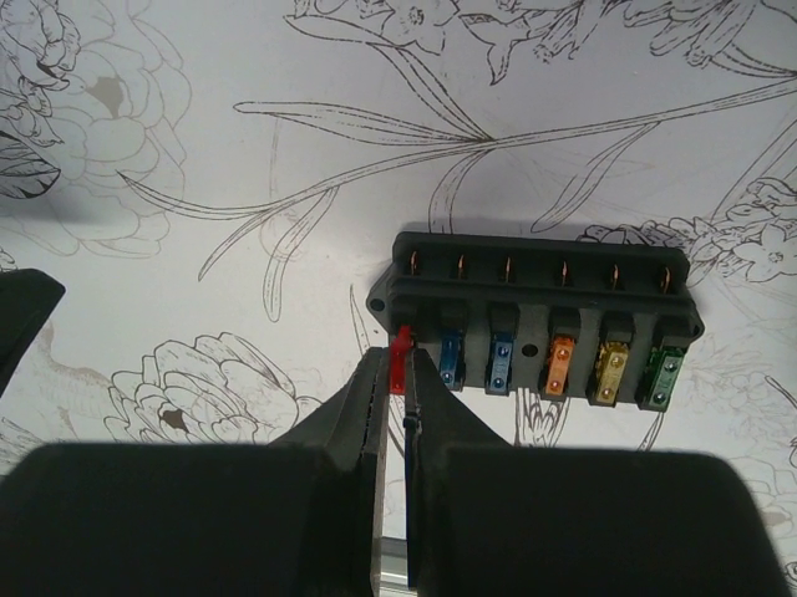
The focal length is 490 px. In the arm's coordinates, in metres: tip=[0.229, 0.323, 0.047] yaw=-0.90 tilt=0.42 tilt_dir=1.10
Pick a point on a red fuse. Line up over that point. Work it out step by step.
Red fuse: at (399, 355)
Going straight down, the gripper lands at: (392, 338)
Error right in the picture ≈ 0.007 m
Error up in the picture ≈ 0.009 m (measured parallel to the ground, though from here the point appears below the landing spot)
Picture right, in the arm's axes = (cos(yaw), sin(yaw)) = (cos(-0.90), sin(-0.90)) = (0.622, -0.783)
Picture up, in the arm's axes = (-sin(yaw), cos(yaw)) = (0.783, 0.622)
Move = error right · picture right + error up · picture up = 0.007 · (0.622, -0.783) + 0.009 · (0.783, 0.622) = (0.011, 0.000) m
New position = tip + move = (0.229, 0.323) + (0.011, 0.000) = (0.240, 0.323) m
Distance to move = √(0.011² + 0.000²) = 0.011 m
Lined up before moving (within 0.02 m)? 0.011 < 0.02, so yes
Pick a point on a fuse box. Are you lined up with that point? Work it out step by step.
Fuse box: at (536, 299)
Going straight down, the gripper lands at: (392, 338)
Error right in the picture ≈ 0.044 m
Error up in the picture ≈ 0.016 m
Picture right, in the arm's axes = (cos(yaw), sin(yaw)) = (cos(-0.90), sin(-0.90)) = (0.622, -0.783)
Picture up, in the arm's axes = (-sin(yaw), cos(yaw)) = (0.783, 0.622)
Move = error right · picture right + error up · picture up = 0.044 · (0.622, -0.783) + 0.016 · (0.783, 0.622) = (0.040, -0.024) m
New position = tip + move = (0.229, 0.323) + (0.040, -0.024) = (0.269, 0.299) m
Distance to move = √(0.040² + (-0.024)²) = 0.047 m
Lined up (within 0.02 m)? 0.047 ≥ 0.02, so no
